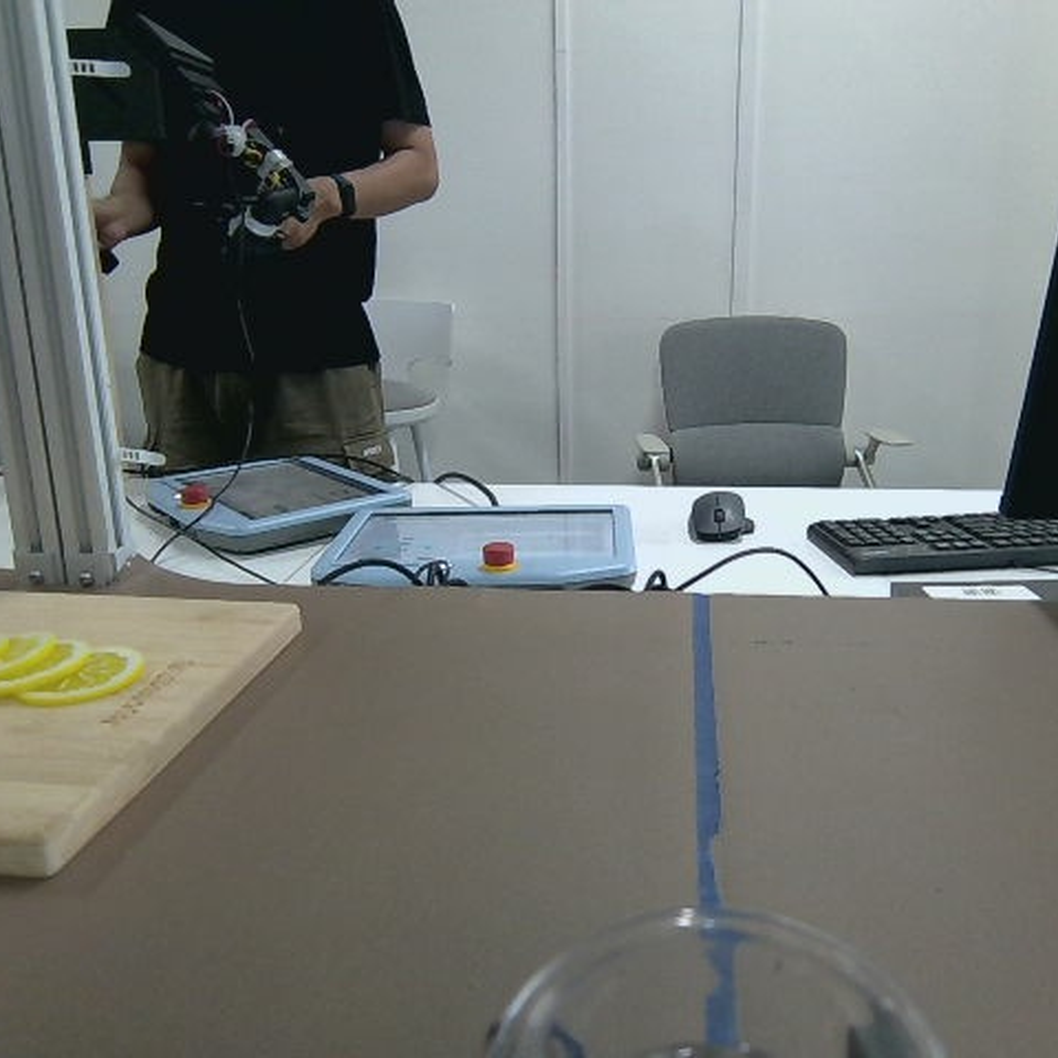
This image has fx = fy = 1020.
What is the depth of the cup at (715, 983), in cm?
31.9
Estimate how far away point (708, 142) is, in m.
2.369
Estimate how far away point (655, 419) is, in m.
2.556
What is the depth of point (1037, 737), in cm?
47.3
